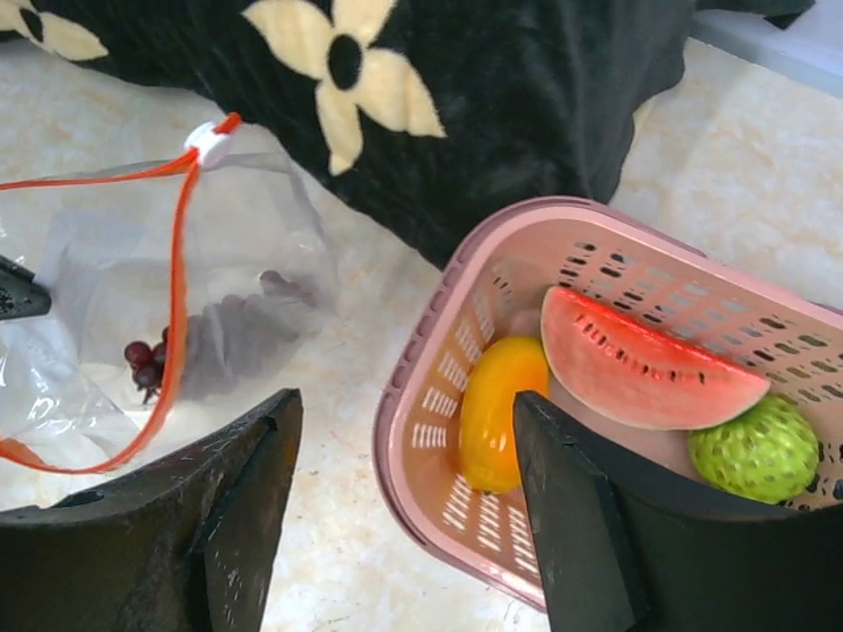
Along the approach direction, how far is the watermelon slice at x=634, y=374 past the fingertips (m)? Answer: 0.120 metres
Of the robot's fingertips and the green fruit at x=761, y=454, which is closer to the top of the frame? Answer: the robot's fingertips
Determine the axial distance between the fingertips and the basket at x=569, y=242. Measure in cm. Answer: 15.1 centimetres
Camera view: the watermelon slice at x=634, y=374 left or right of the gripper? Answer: right
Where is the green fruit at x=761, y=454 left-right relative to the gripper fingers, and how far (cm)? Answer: right: 22.3 centimetres
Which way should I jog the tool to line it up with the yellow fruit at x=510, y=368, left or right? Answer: right
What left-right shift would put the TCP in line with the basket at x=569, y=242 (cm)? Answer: right: 9.2 centimetres
